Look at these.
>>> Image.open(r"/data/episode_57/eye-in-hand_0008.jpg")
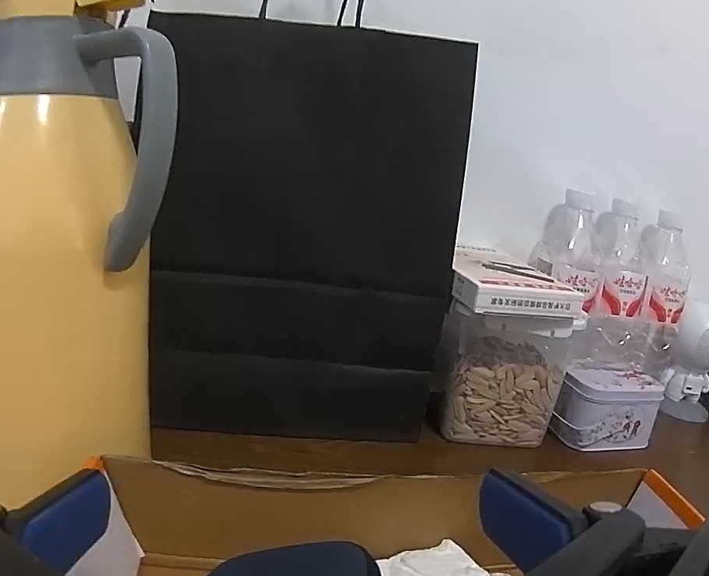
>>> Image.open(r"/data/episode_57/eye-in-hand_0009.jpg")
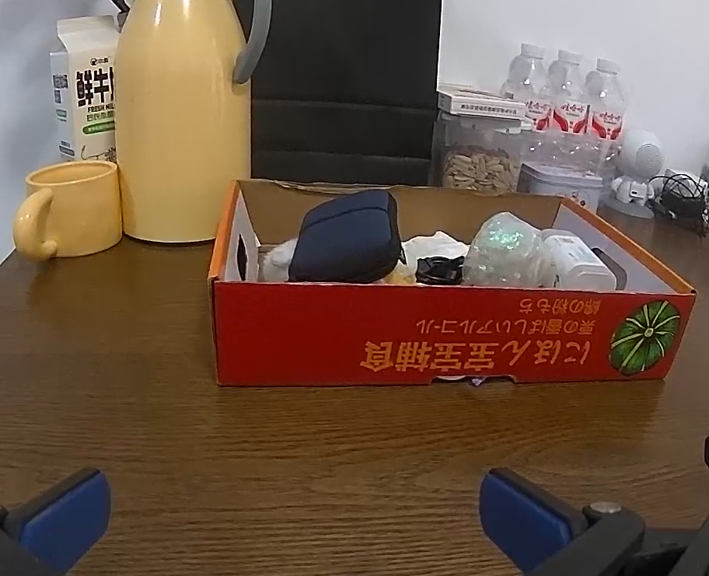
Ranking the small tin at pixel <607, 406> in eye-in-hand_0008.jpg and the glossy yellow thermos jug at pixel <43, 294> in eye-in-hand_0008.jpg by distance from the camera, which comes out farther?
the small tin
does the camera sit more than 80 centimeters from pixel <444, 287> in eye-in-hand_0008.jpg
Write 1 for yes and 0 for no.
0
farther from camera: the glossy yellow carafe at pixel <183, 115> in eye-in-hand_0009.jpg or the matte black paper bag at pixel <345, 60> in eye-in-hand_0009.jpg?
the matte black paper bag
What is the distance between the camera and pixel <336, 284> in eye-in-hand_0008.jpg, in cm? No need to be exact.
about 45 centimeters
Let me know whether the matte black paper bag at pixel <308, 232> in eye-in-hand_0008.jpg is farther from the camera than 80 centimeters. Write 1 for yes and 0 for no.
0
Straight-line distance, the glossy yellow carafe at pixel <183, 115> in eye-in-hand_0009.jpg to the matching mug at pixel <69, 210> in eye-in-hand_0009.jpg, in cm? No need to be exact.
about 14 centimeters
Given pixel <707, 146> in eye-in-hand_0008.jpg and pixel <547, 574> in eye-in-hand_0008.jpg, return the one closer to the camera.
pixel <547, 574> in eye-in-hand_0008.jpg
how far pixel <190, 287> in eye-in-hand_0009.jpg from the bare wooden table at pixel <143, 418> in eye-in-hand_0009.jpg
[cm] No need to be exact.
about 18 centimeters
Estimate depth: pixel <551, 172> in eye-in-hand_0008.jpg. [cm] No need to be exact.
about 58 centimeters
